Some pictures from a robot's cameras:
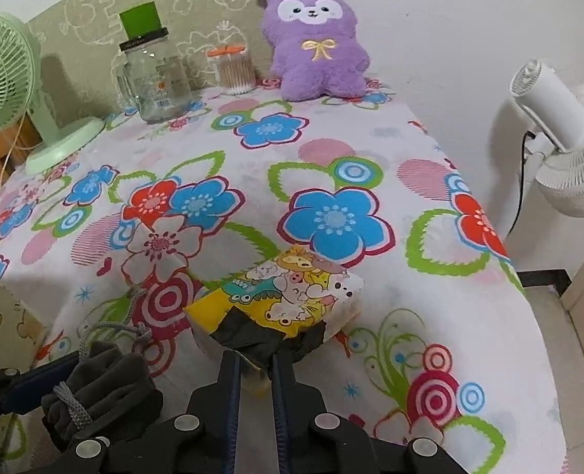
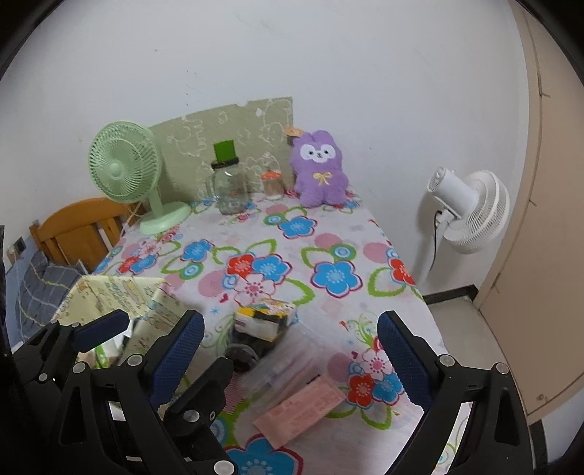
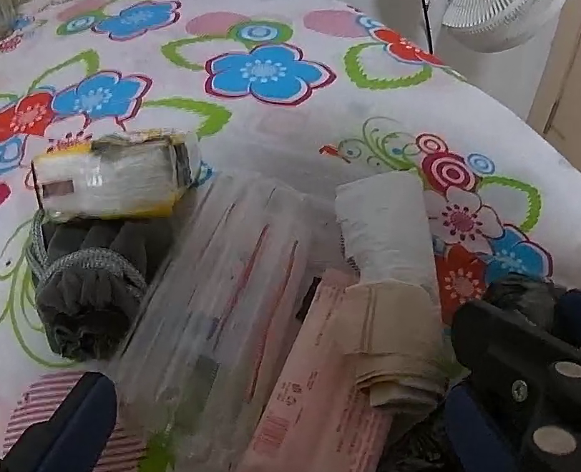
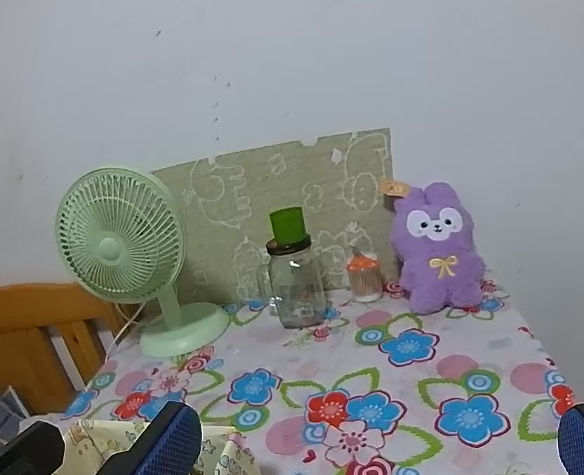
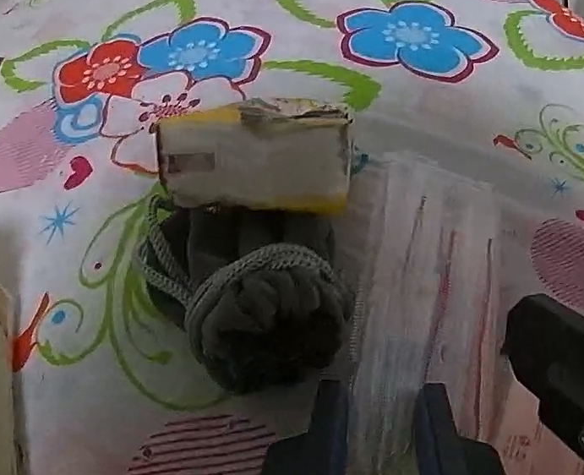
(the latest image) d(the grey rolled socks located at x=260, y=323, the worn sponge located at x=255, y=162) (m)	0.039
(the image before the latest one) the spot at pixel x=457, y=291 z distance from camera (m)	0.624
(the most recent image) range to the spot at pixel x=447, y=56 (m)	0.239
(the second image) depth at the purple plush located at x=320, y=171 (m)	0.522
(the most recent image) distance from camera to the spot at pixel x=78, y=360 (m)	0.154
